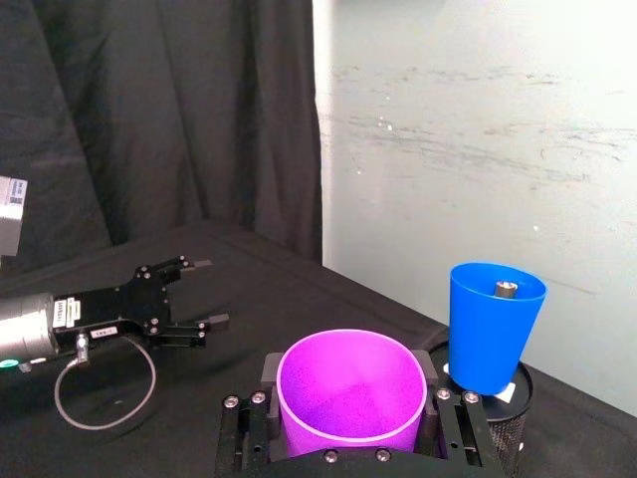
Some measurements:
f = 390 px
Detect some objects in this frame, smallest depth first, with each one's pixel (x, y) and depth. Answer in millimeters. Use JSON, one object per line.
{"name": "blue plastic cup", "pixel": [489, 334], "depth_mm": 258}
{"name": "black mesh container", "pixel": [506, 419], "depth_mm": 266}

